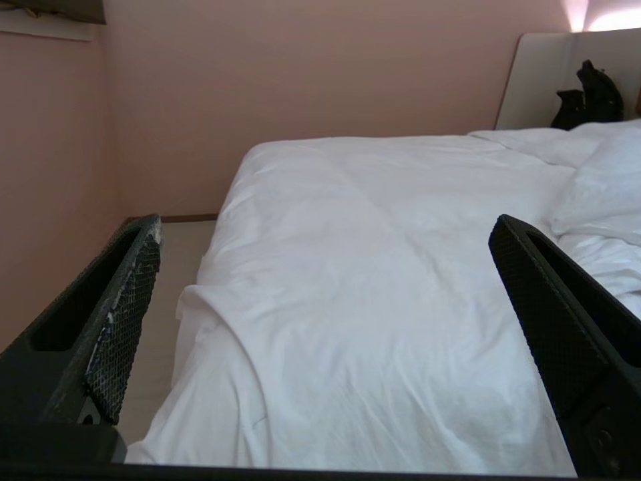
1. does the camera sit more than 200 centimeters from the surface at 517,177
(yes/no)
No.
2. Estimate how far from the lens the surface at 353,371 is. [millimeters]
The camera sees the surface at 353,371 at a depth of 577 millimeters.
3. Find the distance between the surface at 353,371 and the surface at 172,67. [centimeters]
Straight-line distance, the surface at 353,371 to the surface at 172,67: 225.9 centimeters.
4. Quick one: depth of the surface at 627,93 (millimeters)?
Relative to the camera, the surface at 627,93 sits at a depth of 2324 millimeters.
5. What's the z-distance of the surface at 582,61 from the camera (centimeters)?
The surface at 582,61 is at a depth of 262.2 centimeters.
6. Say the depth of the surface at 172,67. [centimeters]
The estimated depth of the surface at 172,67 from the camera is 233.9 centimeters.
